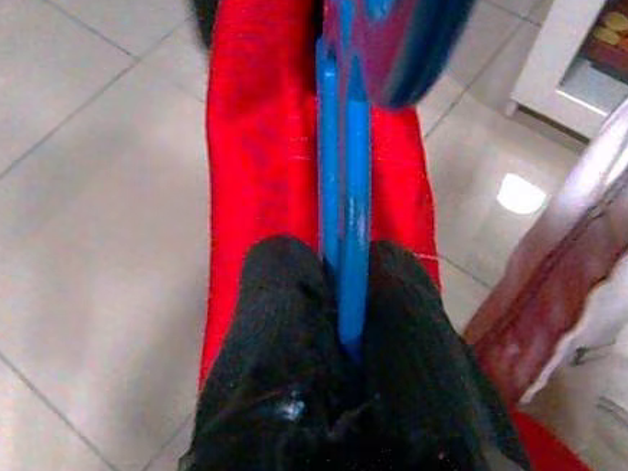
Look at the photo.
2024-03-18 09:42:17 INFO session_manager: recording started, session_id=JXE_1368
Along the viewing direction, how far away is the surface at 310,151? Roughly is fine. Write numbers in words.
thirteen centimetres
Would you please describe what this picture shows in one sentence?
A dark gripper is closed around two slim blue bars joined to a blue and reddish object, above a strip of red material on a pale tiled floor.
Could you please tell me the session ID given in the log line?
The session ID is JXE_1368.
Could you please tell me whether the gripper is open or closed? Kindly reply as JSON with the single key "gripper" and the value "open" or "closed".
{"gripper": "closed"}
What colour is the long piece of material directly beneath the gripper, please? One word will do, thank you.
Red
